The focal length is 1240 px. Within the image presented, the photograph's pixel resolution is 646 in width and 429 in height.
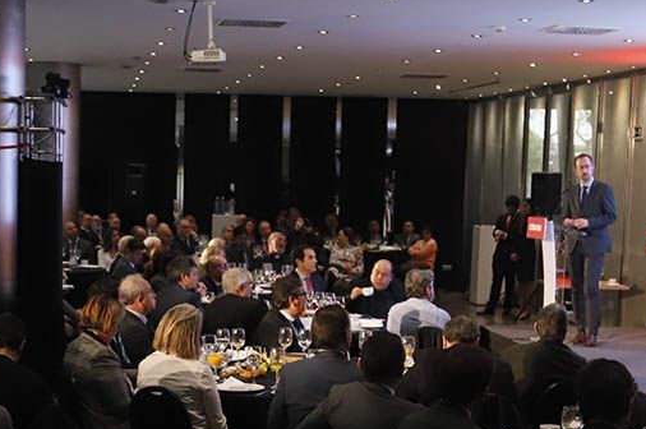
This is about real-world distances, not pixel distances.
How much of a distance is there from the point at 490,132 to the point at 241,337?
58.3 ft

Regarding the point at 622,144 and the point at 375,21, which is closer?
the point at 375,21

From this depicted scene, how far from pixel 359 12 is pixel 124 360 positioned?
236 inches

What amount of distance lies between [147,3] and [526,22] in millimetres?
4082

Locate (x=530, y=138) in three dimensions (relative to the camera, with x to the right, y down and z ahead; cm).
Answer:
(373, -135, 2312)

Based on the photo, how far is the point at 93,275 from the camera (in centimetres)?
1583

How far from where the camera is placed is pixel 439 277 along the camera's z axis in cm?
2512

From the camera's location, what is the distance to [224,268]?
1153cm

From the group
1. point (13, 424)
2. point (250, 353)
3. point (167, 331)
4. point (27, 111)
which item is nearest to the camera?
point (13, 424)

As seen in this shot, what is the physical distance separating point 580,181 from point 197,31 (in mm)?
4888

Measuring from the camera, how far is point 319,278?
13.7 meters

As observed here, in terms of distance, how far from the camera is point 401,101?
90.6 ft

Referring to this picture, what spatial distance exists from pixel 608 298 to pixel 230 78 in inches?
324

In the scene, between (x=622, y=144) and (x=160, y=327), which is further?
(x=622, y=144)

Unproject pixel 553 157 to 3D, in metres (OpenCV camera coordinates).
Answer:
(3.92, -0.95, 21.89)

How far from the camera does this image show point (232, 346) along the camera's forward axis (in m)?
8.42

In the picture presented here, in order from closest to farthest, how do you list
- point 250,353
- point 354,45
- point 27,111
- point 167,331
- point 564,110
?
point 167,331 < point 250,353 < point 27,111 < point 354,45 < point 564,110

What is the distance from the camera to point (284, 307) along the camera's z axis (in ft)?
29.1

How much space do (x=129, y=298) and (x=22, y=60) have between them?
15.3 feet

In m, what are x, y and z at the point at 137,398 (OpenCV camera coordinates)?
(-0.98, 0.98, 6.49)

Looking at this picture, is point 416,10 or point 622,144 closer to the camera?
point 416,10

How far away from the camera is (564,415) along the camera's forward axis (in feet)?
20.5

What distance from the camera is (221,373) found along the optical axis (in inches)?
306
